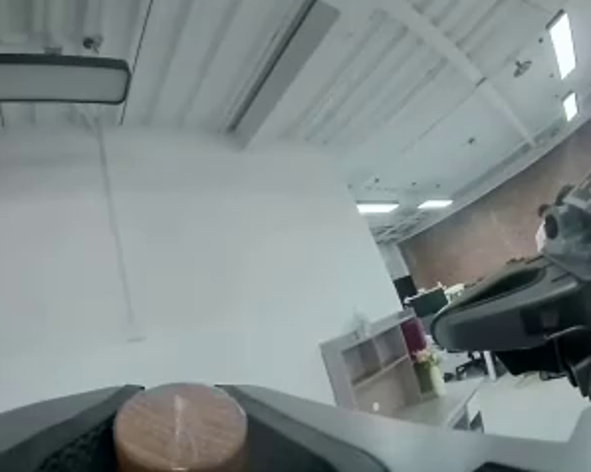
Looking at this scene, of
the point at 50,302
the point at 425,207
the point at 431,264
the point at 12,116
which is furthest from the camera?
the point at 431,264

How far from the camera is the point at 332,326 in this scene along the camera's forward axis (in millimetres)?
1900

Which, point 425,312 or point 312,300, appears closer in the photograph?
point 312,300

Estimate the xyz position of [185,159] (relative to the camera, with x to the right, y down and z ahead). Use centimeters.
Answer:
(-67.0, -49.3, 176.8)

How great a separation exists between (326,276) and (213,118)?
1.324 metres

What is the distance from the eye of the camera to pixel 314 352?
5.660 feet

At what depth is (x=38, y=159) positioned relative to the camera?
114.1cm

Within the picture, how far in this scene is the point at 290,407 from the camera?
90mm

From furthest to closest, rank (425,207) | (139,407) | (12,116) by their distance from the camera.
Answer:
(425,207)
(12,116)
(139,407)

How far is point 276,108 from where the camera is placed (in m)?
1.829

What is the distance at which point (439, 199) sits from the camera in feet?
20.121

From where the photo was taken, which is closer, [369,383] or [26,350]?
[26,350]

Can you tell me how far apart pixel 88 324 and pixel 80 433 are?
50.53 inches

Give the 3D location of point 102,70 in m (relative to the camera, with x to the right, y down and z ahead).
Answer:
(-0.679, -0.651, 0.876)

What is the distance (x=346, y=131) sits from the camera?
2858mm

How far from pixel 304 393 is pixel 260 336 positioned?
1.319 ft

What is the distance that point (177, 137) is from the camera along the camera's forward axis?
1.817 m

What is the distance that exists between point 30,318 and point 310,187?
208.3 cm

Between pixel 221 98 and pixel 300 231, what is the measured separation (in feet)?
3.388

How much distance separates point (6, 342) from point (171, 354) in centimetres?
71.6

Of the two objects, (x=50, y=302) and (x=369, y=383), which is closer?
(x=50, y=302)

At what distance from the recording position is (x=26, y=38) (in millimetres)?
816

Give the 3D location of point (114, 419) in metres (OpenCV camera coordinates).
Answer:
(-0.050, 0.057, 0.069)
